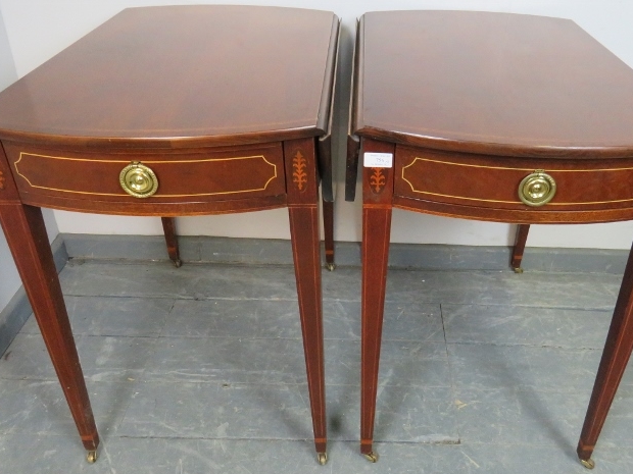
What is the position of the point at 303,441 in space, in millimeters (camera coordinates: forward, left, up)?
(1135, 25, -401)

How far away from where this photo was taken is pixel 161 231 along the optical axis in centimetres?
164

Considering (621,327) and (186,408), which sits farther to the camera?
(186,408)

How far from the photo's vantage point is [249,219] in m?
1.60

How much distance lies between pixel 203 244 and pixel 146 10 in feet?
2.06

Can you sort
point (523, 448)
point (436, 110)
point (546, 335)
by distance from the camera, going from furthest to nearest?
point (546, 335)
point (523, 448)
point (436, 110)

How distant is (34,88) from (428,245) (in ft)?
3.42

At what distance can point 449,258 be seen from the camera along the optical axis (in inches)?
62.5

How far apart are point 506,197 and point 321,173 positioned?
26 centimetres

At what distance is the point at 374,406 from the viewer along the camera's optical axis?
3.37 feet

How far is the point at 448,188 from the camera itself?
0.77 meters

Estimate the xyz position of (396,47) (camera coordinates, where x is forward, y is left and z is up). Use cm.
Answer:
(102, -14, 34)

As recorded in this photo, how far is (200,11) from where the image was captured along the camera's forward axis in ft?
4.03

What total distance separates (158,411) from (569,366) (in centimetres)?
90

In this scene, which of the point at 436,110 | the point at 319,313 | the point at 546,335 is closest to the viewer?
the point at 436,110

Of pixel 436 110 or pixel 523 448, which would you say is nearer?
pixel 436 110

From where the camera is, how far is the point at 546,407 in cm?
119

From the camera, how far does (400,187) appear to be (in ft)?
2.59

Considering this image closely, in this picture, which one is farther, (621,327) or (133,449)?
(133,449)

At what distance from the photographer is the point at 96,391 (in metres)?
1.26

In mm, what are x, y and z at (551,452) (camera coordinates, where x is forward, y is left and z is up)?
(1097, -452, -414)

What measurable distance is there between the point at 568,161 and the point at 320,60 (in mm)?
431

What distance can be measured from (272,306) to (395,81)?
0.77m
